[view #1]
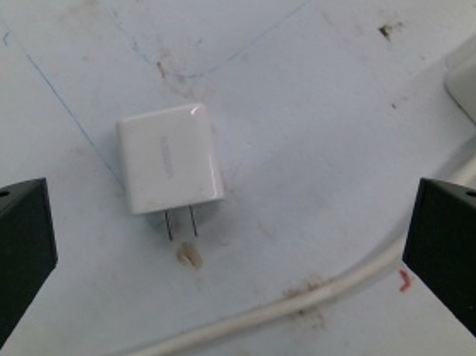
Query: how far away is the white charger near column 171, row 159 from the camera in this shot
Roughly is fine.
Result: 175 mm
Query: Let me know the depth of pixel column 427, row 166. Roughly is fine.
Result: 211 mm
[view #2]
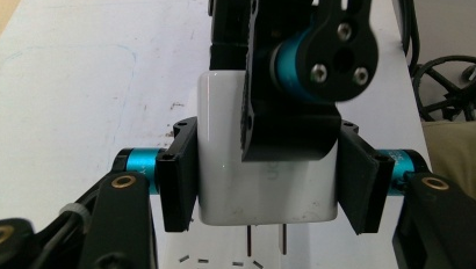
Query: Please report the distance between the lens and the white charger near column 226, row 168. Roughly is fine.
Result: 75 mm
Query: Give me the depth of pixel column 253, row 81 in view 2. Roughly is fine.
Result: 75 mm
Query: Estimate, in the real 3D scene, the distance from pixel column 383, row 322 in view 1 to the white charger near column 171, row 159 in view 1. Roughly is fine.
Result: 138 mm
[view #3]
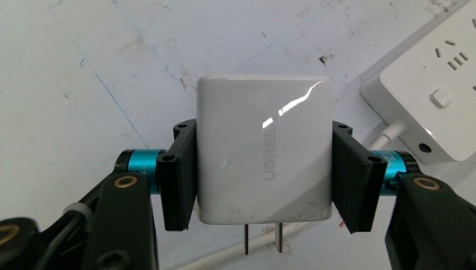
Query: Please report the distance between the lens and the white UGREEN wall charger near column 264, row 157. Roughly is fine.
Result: 86 mm
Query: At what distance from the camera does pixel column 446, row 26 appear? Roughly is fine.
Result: 195 mm
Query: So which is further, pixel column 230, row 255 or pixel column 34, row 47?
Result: Pixel column 34, row 47
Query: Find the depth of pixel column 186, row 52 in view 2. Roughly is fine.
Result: 294 mm
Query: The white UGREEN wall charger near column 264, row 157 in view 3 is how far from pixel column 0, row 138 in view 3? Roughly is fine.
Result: 244 mm
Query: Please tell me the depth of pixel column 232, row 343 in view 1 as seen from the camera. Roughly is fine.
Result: 193 mm
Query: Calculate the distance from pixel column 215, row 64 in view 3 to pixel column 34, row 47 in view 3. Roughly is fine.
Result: 170 mm
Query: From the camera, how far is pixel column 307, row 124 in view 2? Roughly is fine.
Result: 79 mm
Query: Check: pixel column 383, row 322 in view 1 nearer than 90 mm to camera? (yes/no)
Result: No
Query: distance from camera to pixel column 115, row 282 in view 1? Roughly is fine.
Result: 193 mm
